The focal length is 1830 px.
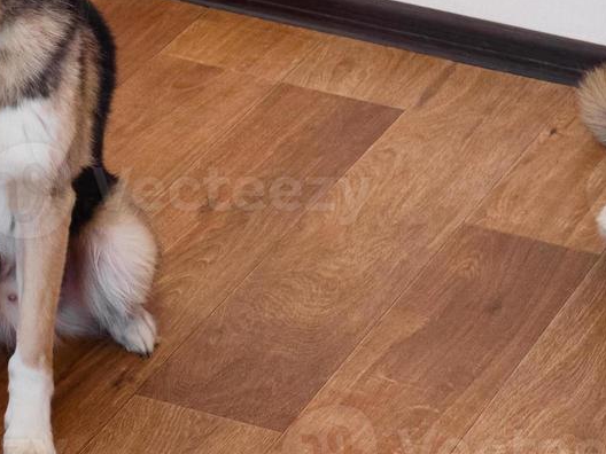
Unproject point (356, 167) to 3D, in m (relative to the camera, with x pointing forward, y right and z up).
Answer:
(3.70, 0.11, 0.12)

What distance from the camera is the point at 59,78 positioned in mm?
2787

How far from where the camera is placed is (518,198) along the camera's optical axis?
361 centimetres

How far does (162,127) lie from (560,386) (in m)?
1.14

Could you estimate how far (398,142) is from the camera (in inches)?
149

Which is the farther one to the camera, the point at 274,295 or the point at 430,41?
the point at 430,41

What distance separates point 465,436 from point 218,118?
114 cm

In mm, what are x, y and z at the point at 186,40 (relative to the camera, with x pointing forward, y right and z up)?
(4155, -262, 421)

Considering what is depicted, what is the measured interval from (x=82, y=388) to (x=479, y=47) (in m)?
1.40

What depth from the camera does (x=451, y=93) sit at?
3965mm

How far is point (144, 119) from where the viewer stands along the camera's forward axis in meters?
3.86

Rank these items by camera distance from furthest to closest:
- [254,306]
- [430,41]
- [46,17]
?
[430,41], [254,306], [46,17]

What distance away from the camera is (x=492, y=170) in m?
3.70

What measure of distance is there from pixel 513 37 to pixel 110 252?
4.40 feet

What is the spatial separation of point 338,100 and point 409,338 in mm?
870

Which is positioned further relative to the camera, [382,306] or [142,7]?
[142,7]

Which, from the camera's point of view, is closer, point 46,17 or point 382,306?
point 46,17

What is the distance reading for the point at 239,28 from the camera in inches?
166

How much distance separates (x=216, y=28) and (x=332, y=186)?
73 cm

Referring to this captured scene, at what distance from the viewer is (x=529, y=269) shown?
11.1 ft

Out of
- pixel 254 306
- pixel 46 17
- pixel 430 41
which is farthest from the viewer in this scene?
pixel 430 41

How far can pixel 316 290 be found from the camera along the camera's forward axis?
3.33 metres

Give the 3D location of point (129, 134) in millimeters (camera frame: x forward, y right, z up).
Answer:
(3810, -358, 191)
